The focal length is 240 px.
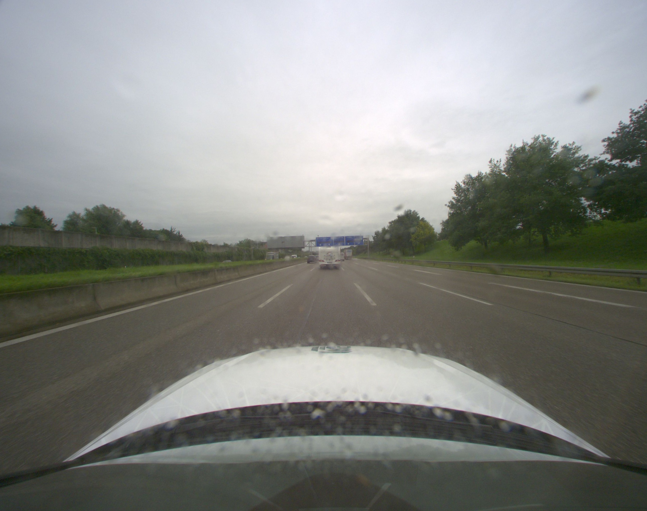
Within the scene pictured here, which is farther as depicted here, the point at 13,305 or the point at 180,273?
the point at 180,273

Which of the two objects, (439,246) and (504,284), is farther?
(439,246)

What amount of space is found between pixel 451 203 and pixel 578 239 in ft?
54.2

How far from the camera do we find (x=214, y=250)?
7439cm

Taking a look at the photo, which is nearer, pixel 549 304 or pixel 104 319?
pixel 104 319

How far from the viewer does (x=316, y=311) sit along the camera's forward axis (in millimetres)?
6690

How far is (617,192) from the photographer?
19493 millimetres

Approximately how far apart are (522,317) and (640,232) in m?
29.9

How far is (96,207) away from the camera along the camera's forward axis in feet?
222

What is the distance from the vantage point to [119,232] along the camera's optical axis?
63.0 m

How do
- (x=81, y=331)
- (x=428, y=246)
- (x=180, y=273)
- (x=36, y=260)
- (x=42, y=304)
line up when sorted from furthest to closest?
(x=428, y=246) → (x=36, y=260) → (x=180, y=273) → (x=42, y=304) → (x=81, y=331)

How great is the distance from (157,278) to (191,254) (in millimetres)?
57684

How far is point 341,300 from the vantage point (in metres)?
8.38

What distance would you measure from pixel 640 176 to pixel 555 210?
7.21 m

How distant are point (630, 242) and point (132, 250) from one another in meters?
65.4

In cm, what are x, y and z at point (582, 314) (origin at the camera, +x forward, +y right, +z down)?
(599, 630, 147)

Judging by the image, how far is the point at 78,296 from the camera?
6.35 m

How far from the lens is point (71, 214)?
63.8 metres

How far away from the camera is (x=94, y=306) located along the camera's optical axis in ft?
21.8

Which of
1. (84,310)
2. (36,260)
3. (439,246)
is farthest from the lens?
(439,246)

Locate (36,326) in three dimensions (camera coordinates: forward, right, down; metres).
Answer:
(5.28, -6.36, 1.57)

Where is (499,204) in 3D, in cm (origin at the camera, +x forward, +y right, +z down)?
(2771, 1962, -563)

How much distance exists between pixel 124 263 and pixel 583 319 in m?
54.2
